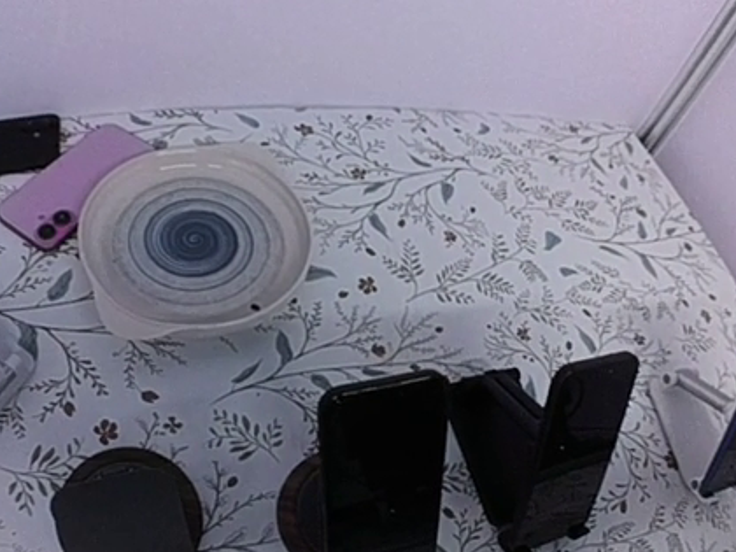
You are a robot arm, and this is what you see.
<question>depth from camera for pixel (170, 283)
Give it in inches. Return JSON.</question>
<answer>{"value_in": 16.9}</answer>
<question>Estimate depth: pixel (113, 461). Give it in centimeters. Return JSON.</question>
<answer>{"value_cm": 34.1}</answer>
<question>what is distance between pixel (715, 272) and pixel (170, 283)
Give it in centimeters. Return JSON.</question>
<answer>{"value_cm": 62.0}</answer>
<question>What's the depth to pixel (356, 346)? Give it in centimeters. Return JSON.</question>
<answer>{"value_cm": 45.2}</answer>
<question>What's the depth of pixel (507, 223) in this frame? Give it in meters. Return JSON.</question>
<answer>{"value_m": 0.588}</answer>
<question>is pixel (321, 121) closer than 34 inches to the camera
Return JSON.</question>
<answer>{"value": true}</answer>
